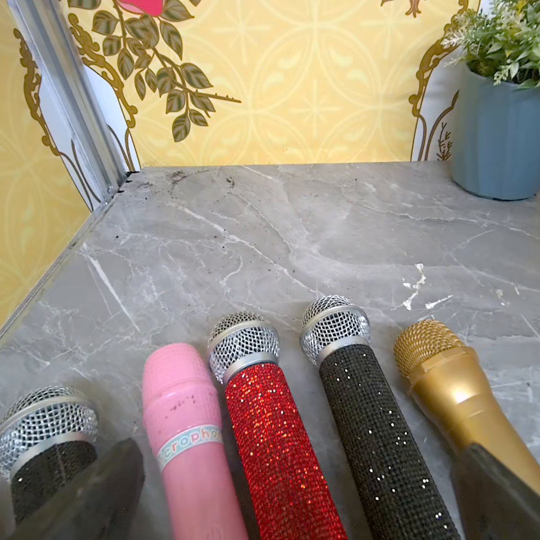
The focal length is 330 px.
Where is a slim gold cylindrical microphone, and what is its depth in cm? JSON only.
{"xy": [441, 370], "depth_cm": 19.7}
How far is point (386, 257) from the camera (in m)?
0.34
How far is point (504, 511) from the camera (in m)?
0.07
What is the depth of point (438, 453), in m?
0.20
